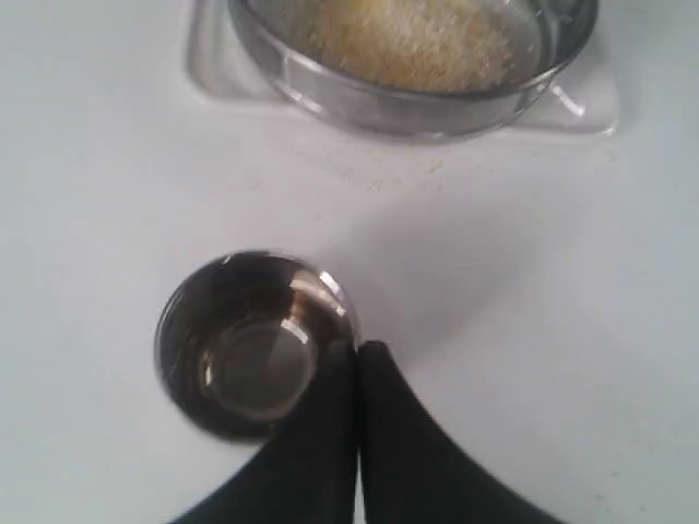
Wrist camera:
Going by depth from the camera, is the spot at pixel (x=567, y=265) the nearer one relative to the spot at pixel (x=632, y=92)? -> yes
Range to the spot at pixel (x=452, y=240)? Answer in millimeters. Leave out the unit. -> 293
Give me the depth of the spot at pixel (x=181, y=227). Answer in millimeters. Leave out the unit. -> 276
